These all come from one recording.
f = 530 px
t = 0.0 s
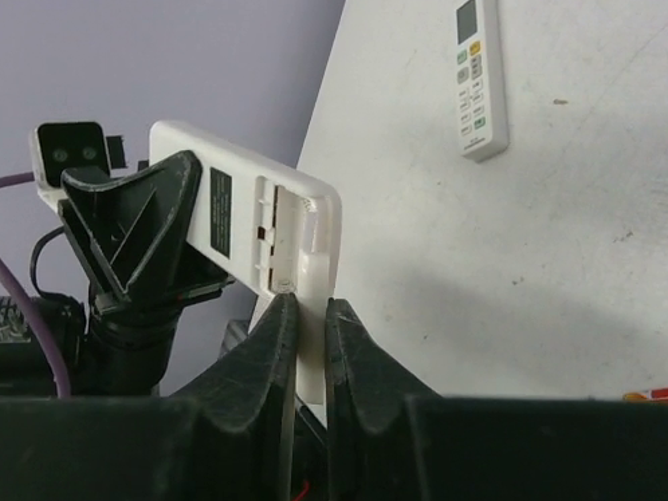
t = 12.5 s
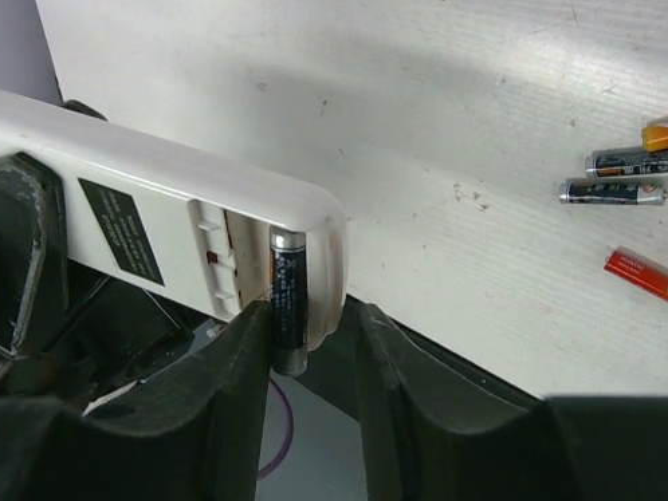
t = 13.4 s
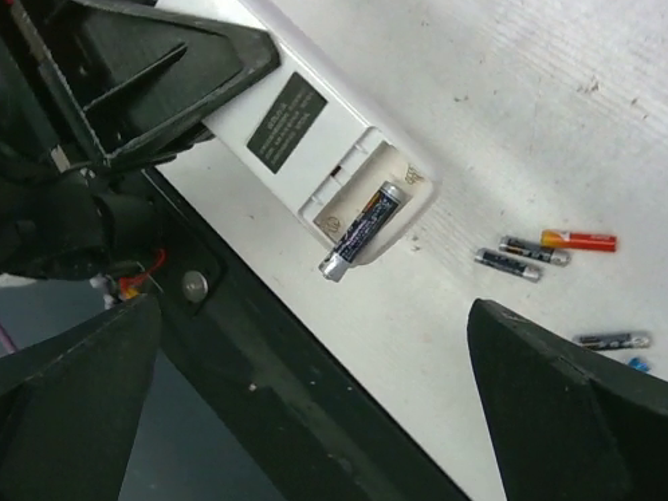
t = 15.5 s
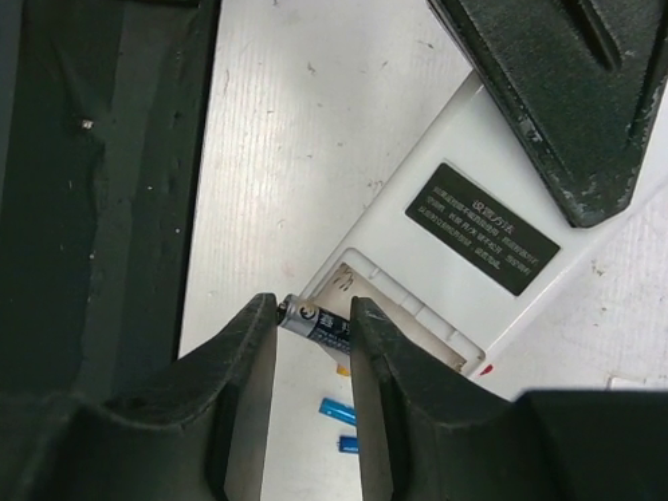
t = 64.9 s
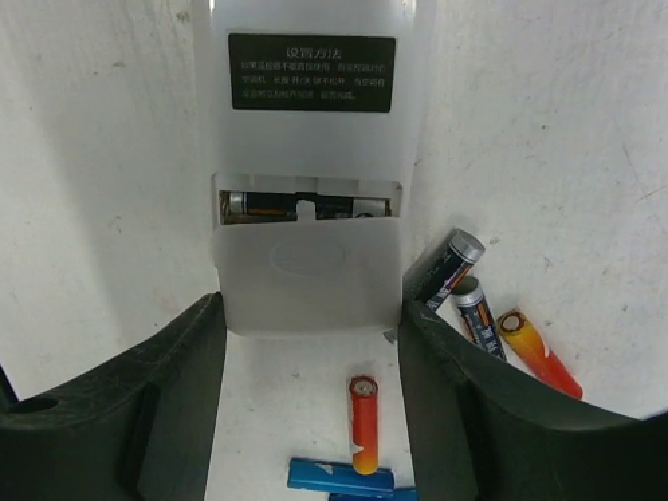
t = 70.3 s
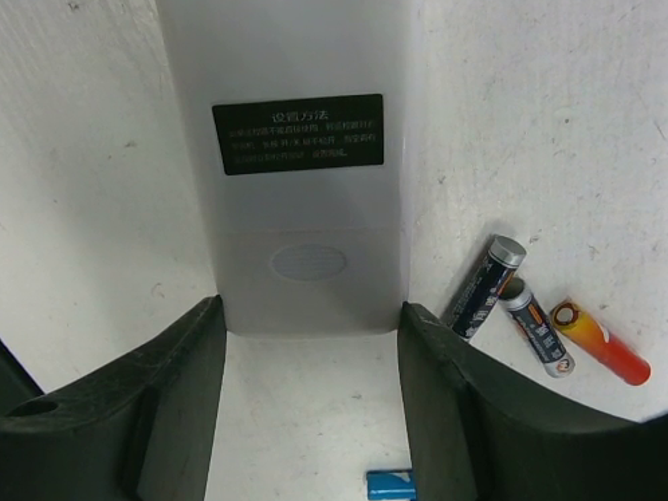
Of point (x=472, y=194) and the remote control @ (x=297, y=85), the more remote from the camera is point (x=472, y=194).
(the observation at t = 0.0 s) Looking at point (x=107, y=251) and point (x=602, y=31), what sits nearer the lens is point (x=107, y=251).
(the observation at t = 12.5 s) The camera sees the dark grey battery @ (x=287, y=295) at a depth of 128 mm.
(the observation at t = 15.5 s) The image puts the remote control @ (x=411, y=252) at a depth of 142 mm.
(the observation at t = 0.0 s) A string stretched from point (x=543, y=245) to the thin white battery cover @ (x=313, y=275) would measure 259 mm.
